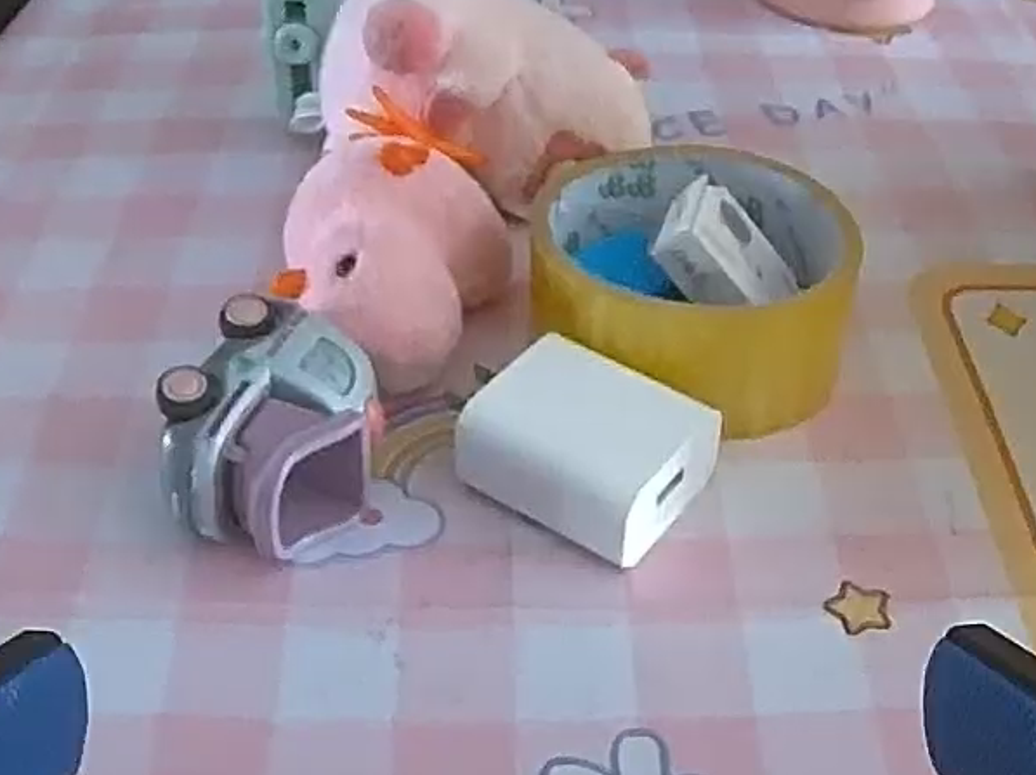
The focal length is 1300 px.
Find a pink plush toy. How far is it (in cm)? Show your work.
Position in the image: (394, 238)
Edges: (306, 177), (475, 308)
Apparent size = √((475 − 306)² + (308 − 177)²) = 214 px
True size ≈ 5.9 cm
Depth = focal length × true size / apparent size = 1300 × 5.9 / 214 = 35.8 cm
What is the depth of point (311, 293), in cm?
33.9
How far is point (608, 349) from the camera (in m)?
0.34
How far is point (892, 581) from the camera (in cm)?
30.5
